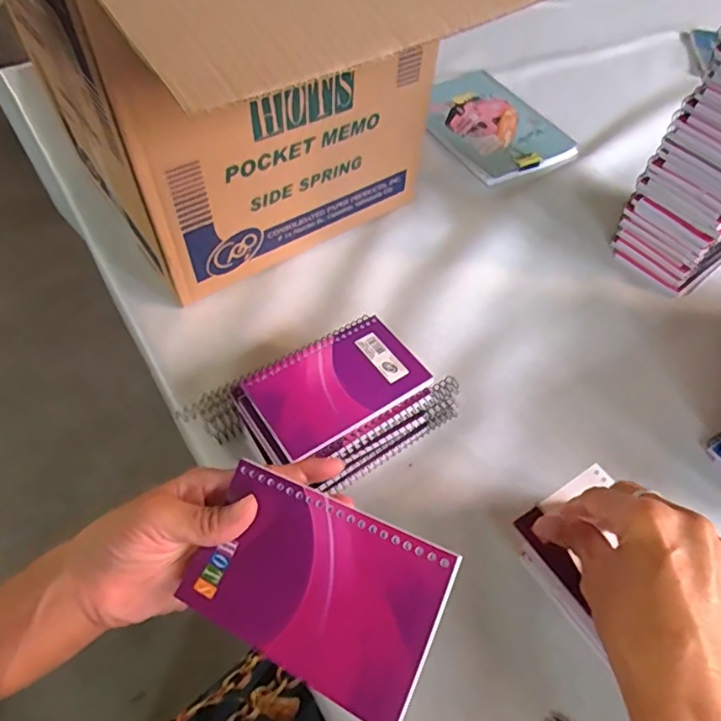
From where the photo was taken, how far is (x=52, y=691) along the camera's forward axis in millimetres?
1056

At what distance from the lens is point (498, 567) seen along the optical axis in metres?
0.40

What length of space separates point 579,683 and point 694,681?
175mm

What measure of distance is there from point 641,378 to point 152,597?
0.46 meters

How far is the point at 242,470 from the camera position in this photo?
0.29 m

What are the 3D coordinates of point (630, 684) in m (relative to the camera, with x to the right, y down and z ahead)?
(0.111, 0.133, 0.216)

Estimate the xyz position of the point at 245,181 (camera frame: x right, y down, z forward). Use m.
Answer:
(-0.101, -0.157, 0.461)

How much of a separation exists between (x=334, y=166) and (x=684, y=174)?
13.32 inches

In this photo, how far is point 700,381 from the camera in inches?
20.13

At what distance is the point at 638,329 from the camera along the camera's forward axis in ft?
1.79

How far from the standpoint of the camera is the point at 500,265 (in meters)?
0.58

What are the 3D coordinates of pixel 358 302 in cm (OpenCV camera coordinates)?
(-0.2, -5.9, 53.6)

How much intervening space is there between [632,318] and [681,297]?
0.07m

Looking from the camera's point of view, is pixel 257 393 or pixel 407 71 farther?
pixel 407 71

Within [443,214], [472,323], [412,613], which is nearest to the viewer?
[412,613]

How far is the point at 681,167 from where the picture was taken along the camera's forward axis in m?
0.50

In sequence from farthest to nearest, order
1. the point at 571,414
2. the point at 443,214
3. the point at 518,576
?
the point at 443,214 → the point at 571,414 → the point at 518,576

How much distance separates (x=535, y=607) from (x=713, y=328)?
14.41 inches

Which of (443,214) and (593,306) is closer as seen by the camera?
(593,306)

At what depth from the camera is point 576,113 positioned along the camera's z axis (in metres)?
0.81

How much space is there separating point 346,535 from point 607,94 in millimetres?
878

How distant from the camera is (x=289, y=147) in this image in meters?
0.47
